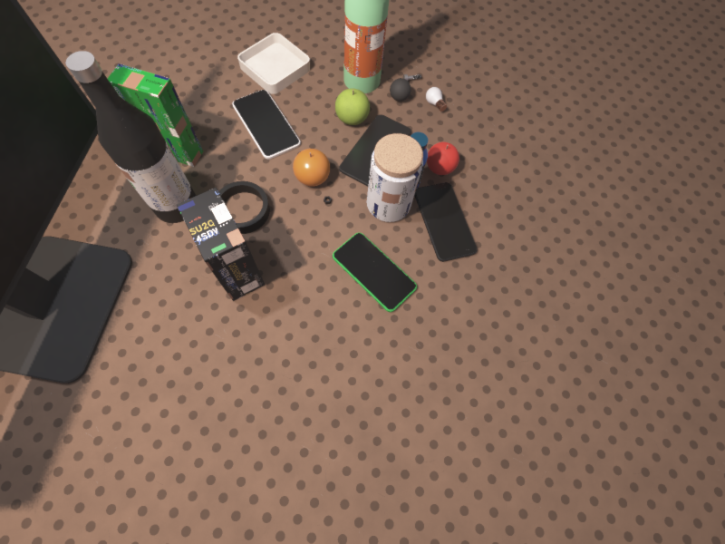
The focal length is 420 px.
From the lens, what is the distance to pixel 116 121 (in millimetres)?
533

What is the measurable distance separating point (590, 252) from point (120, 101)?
0.77 metres

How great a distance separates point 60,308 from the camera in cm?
65.6

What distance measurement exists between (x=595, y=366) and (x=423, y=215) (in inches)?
14.73

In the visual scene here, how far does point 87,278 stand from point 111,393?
0.622 feet

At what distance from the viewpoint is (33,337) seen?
0.64m

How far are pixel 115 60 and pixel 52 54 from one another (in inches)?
13.90

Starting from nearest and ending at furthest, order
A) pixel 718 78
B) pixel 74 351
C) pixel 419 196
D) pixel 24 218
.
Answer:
1. pixel 24 218
2. pixel 74 351
3. pixel 419 196
4. pixel 718 78

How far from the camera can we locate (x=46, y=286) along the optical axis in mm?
642

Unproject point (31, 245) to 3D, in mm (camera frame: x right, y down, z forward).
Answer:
(-461, -37, 588)

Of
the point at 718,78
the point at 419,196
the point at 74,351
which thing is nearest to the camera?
the point at 74,351

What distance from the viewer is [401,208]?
715 millimetres

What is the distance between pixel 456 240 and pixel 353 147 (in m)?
0.27

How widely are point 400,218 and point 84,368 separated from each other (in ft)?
1.80

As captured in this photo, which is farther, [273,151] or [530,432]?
[273,151]

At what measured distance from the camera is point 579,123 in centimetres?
87.0

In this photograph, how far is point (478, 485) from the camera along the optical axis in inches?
23.62

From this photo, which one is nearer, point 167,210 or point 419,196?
point 167,210

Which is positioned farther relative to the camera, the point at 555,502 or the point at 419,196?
the point at 419,196

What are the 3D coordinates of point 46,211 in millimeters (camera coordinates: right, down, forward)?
(-451, -86, 603)

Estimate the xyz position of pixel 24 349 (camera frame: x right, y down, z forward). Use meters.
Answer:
(-0.503, 0.116, 0.630)

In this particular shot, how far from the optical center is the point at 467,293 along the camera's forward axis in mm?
712

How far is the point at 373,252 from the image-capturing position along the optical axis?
724 mm
